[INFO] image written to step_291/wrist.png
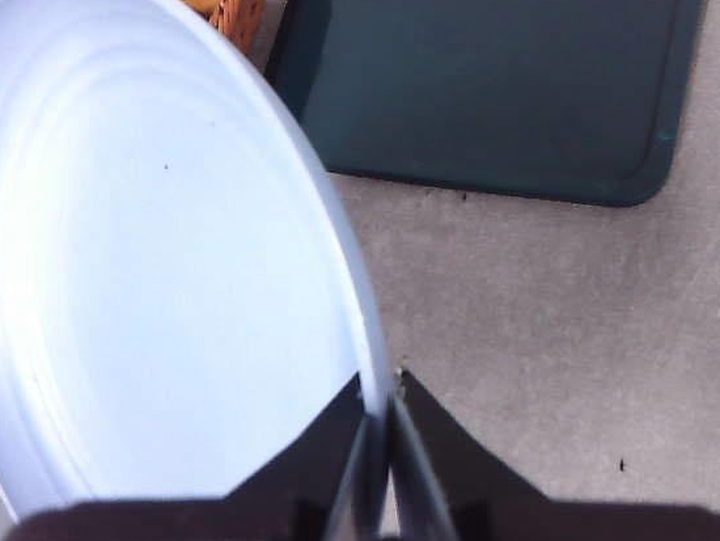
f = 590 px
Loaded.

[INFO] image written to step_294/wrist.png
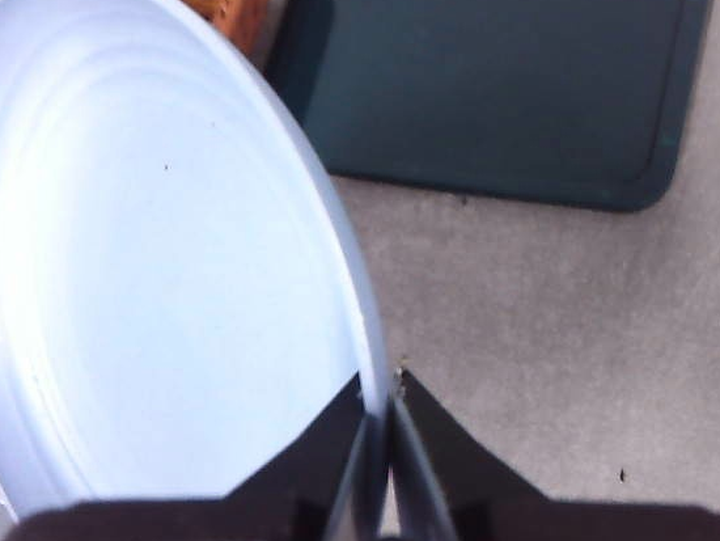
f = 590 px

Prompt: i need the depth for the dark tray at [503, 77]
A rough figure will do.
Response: The dark tray at [503, 77] sits about 35 cm away.

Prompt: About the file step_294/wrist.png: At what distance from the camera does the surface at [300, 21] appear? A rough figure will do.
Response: Its depth is about 42 cm.

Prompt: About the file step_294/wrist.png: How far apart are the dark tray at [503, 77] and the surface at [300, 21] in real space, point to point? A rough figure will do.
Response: Straight line: 16 cm.

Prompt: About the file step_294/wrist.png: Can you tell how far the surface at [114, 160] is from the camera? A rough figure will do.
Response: Somewhere near 18 cm.

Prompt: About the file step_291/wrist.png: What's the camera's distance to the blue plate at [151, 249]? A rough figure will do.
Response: It's about 19 cm away.

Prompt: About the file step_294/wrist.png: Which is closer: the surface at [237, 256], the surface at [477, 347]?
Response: I'd say the surface at [237, 256].

